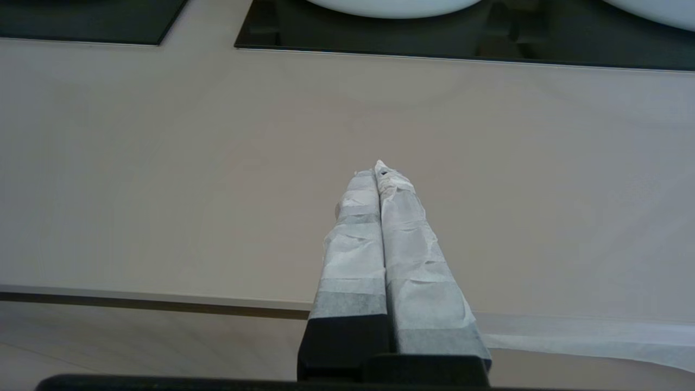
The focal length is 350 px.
[request] As seen in the photo, which lies farther from the camera: point x=246, y=171 or point x=157, y=342?
[reply] point x=246, y=171
[request] Point x=142, y=164 or point x=556, y=372: which one is nearer the camera?
[reply] point x=556, y=372
